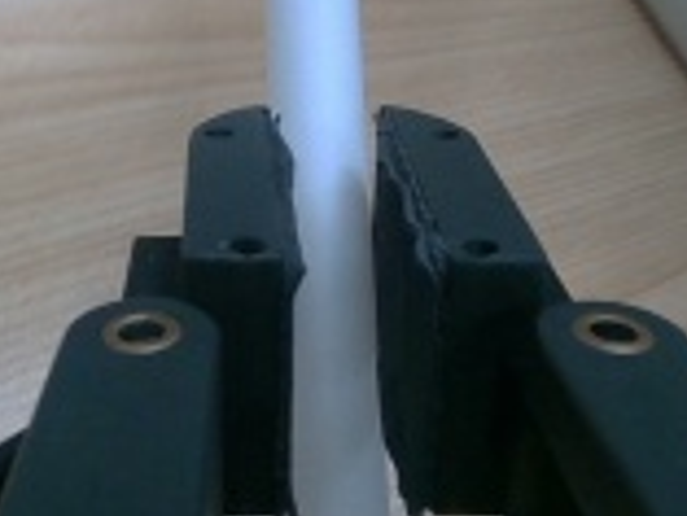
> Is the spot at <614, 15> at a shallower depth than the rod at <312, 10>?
No
